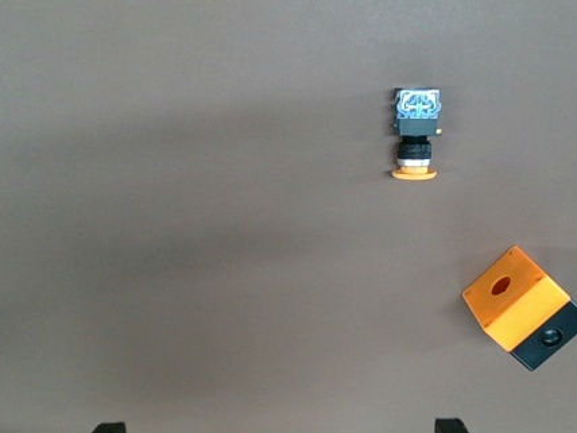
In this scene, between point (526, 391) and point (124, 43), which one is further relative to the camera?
point (526, 391)

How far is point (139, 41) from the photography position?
45.0 centimetres

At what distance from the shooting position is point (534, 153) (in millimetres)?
462

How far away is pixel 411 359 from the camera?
530 mm

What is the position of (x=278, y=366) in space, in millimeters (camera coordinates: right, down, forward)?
(-10, 156, 539)

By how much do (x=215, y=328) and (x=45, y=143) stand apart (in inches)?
9.22

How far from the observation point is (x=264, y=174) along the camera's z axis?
47.9 cm

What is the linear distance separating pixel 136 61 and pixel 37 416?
0.40m

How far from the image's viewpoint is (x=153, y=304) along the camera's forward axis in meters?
0.52

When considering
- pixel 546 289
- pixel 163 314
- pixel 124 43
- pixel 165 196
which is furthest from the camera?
pixel 163 314

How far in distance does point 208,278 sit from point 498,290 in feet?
0.90

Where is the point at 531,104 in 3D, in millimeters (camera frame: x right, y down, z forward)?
(213, -98, 449)

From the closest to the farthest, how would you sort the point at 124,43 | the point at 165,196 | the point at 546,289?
the point at 546,289
the point at 124,43
the point at 165,196

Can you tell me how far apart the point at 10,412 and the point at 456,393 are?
48.4 cm

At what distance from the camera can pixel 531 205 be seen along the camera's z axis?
476 mm

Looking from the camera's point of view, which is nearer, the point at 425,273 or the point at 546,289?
the point at 546,289

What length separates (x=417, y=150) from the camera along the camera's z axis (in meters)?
0.44

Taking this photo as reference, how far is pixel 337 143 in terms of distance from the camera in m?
0.47

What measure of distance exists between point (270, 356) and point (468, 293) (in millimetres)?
210

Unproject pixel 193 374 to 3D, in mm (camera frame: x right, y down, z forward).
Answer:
(-100, 166, 547)

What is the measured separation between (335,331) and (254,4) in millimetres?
312

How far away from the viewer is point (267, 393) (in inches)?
21.66

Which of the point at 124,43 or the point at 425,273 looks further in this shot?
the point at 425,273
